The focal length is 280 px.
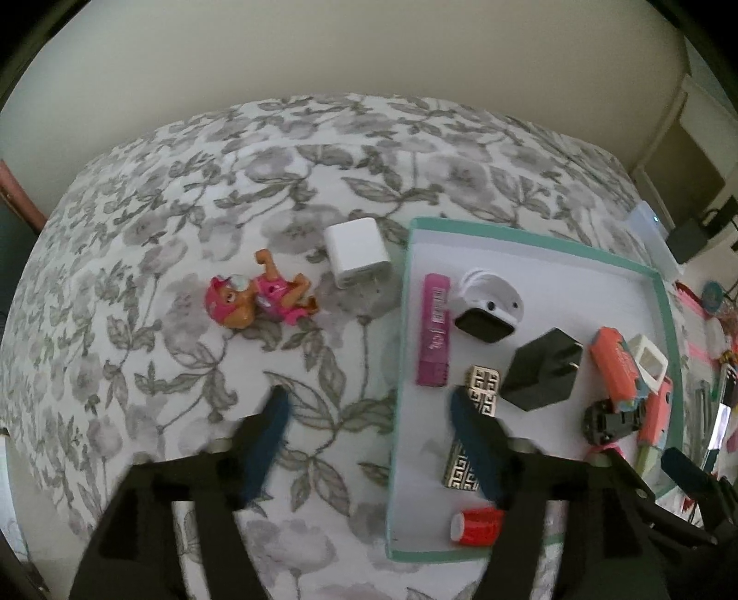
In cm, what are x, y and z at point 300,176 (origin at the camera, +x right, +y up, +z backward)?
(-7.2, 14.9, -26.6)

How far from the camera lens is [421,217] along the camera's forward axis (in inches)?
7.93

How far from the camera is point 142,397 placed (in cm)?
18.5

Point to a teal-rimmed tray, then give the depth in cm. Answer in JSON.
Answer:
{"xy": [507, 230], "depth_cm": 19.9}

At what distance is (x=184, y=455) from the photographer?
0.169 metres

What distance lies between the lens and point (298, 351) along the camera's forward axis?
7.89 inches

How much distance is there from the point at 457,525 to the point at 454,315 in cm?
14.2

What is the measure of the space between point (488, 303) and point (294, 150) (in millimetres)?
257

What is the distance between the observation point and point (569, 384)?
13.1 cm

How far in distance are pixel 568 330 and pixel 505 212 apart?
13.0cm

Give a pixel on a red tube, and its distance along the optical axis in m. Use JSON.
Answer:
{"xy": [476, 526], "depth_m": 0.131}

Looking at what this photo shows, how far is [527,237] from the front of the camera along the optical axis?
20.2cm

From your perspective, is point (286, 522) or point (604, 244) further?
point (604, 244)

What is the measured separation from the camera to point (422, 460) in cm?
16.8

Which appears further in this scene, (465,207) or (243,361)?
(465,207)

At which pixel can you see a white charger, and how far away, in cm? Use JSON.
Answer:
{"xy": [356, 259], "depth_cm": 19.7}

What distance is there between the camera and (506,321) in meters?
0.165

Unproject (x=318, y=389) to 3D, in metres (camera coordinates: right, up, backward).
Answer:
(-0.035, -0.050, -0.190)

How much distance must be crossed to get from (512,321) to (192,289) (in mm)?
261
